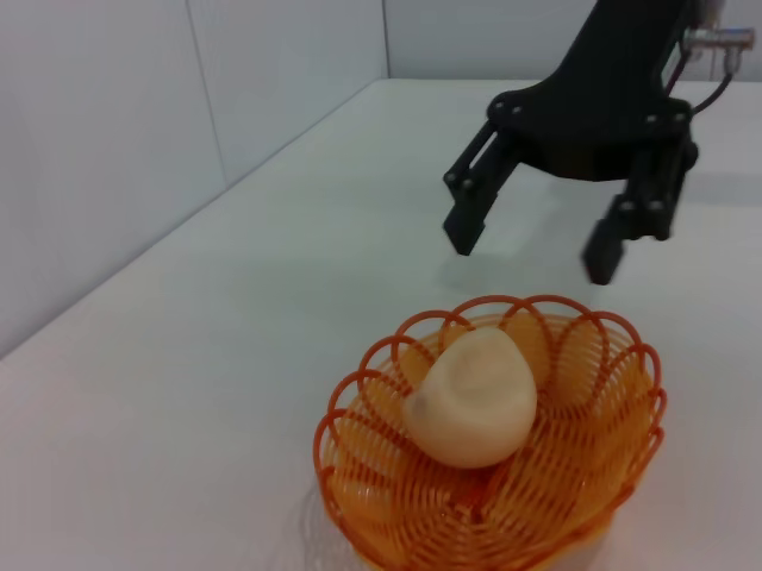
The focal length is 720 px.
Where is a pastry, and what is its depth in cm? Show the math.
Pixel: (473, 399)
Edge pixels: (431, 456), (522, 354)
Size in pixels = sqrt((522 - 431)^2 + (456 - 354)^2) = 137 px
Real size: about 5.9 cm
Depth = focal length * real size / size in pixels = 720 * 5.9 / 137 = 31.0 cm
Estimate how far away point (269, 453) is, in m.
0.34
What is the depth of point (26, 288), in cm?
44.1
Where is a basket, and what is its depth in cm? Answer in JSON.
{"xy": [358, 470], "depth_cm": 29.0}
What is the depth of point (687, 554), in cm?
27.0
